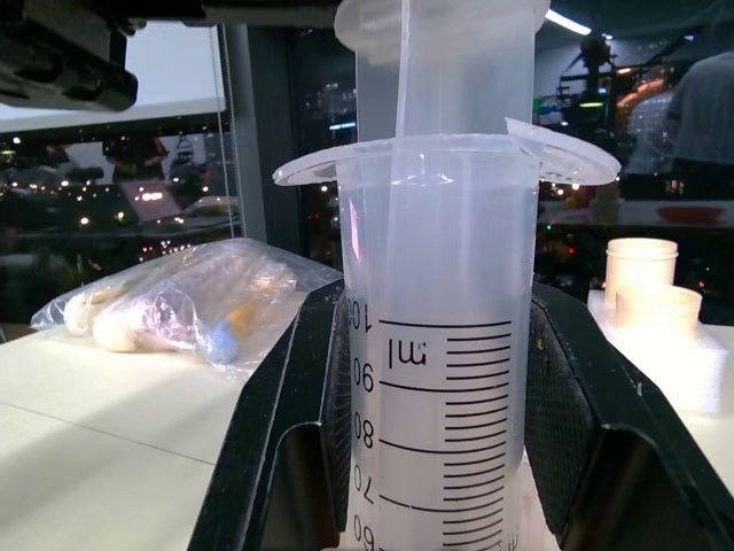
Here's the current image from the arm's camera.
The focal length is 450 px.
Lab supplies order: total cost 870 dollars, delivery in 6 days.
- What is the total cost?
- 870 dollars
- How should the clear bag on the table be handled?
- Gently, gripping the loose plastic.
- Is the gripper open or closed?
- The gripper is closed around an object.
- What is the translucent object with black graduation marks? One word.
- Syringe
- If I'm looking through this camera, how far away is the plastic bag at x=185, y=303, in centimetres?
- That's 45.1 centimetres.
